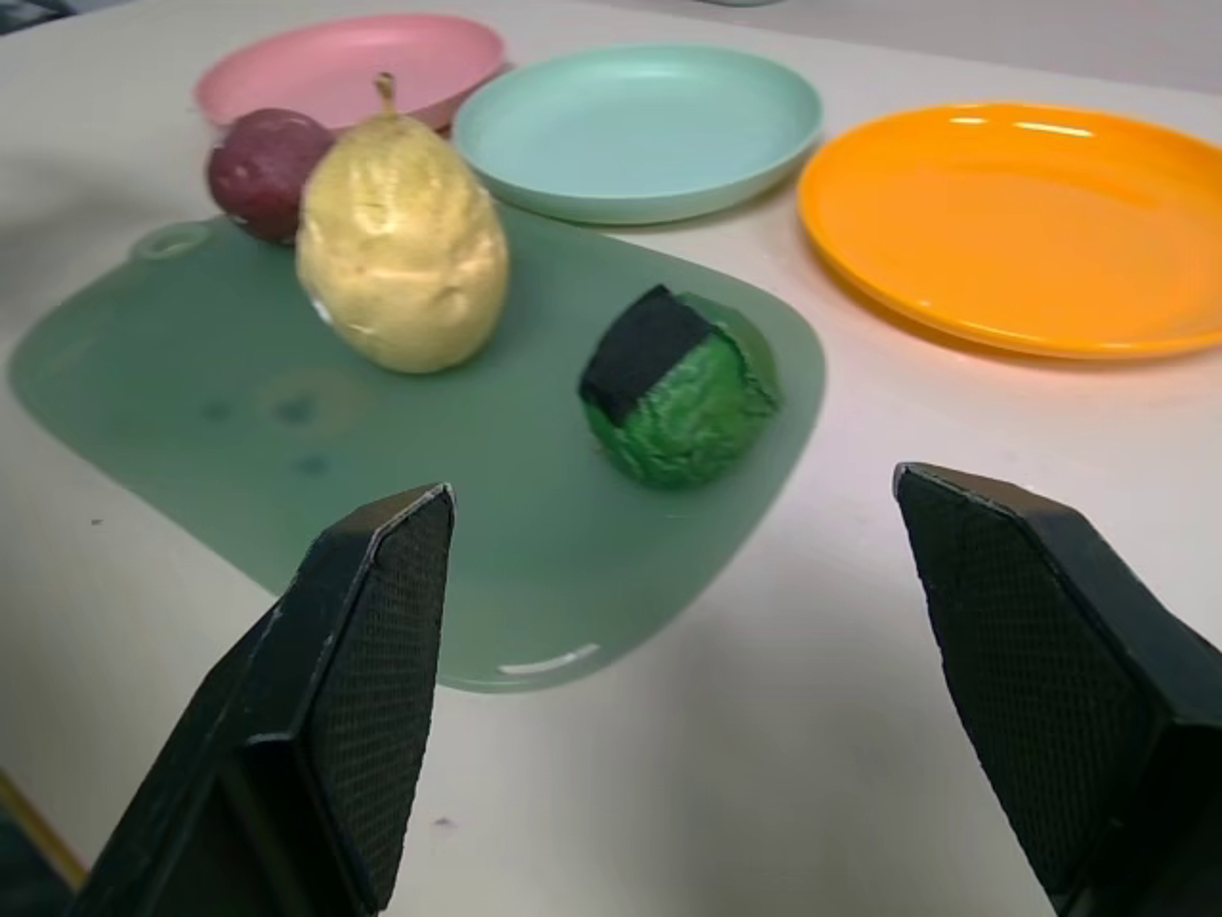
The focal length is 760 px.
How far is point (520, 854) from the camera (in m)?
0.168
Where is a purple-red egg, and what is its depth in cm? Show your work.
Location: (264, 157)
Edges: (240, 226), (286, 111)
Apparent size = sqrt((286 - 240)**2 + (226 - 111)**2) = 124 px
Actual size ~ 5.4 cm
Depth = focal length * actual size / apparent size = 760 * 5.4 / 124 = 33.1 cm
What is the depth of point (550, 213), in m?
0.354
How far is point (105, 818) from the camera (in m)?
0.181
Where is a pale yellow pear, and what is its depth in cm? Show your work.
Location: (401, 239)
Edges: (324, 159), (484, 342)
Apparent size = sqrt((484 - 324)**2 + (342 - 159)**2) = 243 px
Actual size ~ 7.6 cm
Depth = focal length * actual size / apparent size = 760 * 7.6 / 243 = 23.8 cm
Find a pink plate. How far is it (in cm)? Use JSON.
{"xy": [447, 67], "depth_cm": 50.3}
